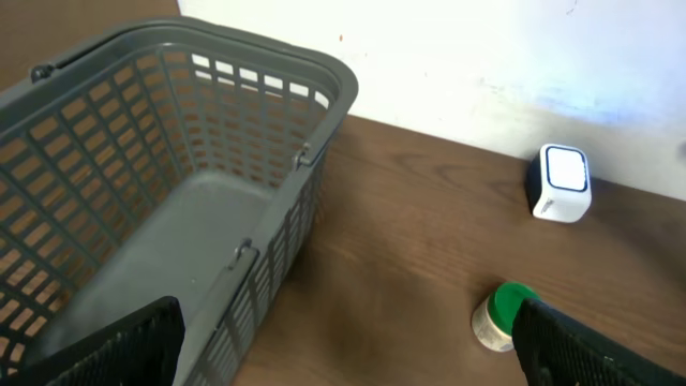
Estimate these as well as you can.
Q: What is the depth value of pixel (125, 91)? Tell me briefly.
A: Along the camera's viewing axis, pixel (125, 91) is 44.7 cm out.
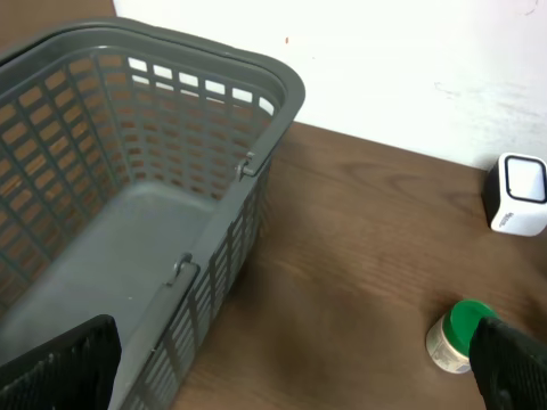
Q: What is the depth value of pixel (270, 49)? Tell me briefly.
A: Along the camera's viewing axis, pixel (270, 49) is 69.0 cm out.
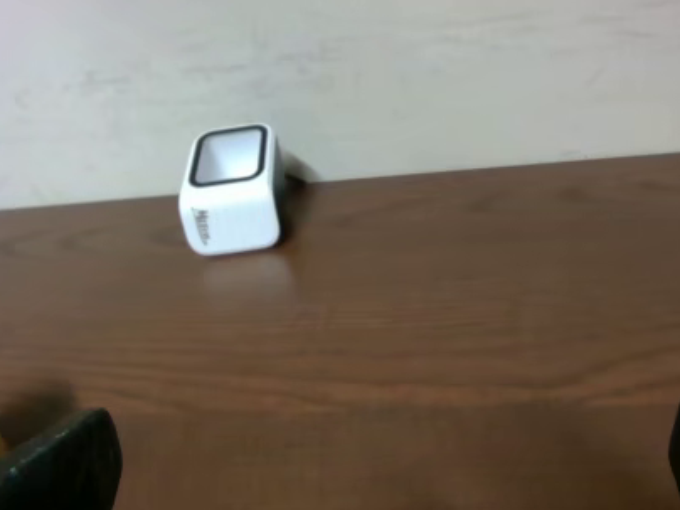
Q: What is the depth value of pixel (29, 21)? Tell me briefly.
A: Along the camera's viewing axis, pixel (29, 21) is 60.0 cm out.
